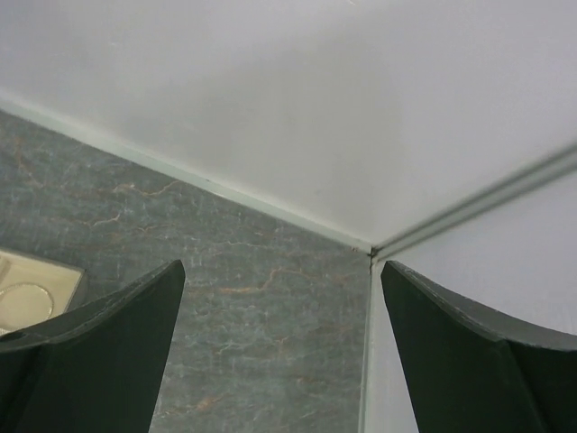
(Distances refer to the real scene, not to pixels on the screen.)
The Euclidean distance from the spot at (x=439, y=402) to the spot at (x=61, y=208) measures 580 millimetres.
The spot at (x=330, y=92) lies at roughly 463 millimetres from the camera.
The spot at (x=61, y=208) sits 528 millimetres from the camera.
In camera coordinates, the spot at (x=141, y=35) has a depth of 436 millimetres.
The spot at (x=556, y=50) is at a depth of 372 millimetres.
The distance between the camera and the spot at (x=439, y=402) comes out to 95 millimetres.
The range from the camera to the spot at (x=134, y=90) is 514 millimetres.
From where the picture was taken, the spot at (x=459, y=104) is about 446 millimetres away.
